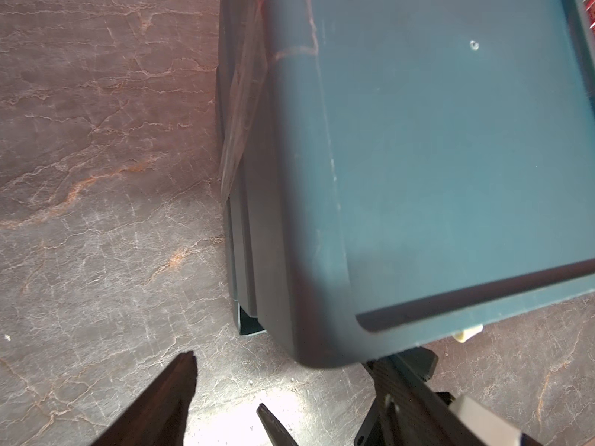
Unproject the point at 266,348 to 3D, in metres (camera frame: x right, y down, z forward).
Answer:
(-0.035, 0.129, 0.275)

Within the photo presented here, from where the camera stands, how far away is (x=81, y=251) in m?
0.229

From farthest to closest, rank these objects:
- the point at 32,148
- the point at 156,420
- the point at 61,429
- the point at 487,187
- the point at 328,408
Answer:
1. the point at 328,408
2. the point at 32,148
3. the point at 61,429
4. the point at 487,187
5. the point at 156,420

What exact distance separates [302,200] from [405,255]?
0.127 feet

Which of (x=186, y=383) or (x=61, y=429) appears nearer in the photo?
(x=186, y=383)

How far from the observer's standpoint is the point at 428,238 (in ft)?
0.281

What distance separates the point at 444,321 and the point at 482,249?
34 mm

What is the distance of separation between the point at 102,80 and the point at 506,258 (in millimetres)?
365

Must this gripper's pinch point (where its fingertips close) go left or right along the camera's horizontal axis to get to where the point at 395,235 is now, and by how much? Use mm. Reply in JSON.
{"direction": "right", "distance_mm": 35}

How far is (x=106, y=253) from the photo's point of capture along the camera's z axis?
0.236 m

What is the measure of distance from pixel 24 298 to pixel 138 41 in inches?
10.77

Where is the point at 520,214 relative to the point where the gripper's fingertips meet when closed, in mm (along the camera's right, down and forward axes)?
(94, -53, 10)

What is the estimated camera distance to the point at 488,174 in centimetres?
10.2

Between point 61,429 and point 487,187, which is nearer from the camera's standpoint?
point 487,187

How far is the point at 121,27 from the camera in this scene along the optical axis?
273 millimetres

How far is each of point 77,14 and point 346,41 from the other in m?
0.346

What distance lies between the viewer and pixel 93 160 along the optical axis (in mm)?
244

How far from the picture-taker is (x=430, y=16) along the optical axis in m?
0.104

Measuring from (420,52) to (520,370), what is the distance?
0.502 m

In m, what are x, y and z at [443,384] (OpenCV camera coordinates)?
(0.195, 0.203, 0.348)

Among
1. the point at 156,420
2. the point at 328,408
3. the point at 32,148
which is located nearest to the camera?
the point at 156,420

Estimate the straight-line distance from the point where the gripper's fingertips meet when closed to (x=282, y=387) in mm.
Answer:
215

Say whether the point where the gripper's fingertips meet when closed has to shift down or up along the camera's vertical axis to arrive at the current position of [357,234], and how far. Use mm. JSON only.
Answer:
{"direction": "up", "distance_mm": 47}

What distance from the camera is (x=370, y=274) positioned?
2.94 inches

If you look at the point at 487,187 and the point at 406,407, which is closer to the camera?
the point at 406,407

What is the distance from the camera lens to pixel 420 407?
6.9cm

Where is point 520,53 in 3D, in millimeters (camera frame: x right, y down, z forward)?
(105, -75, 124)
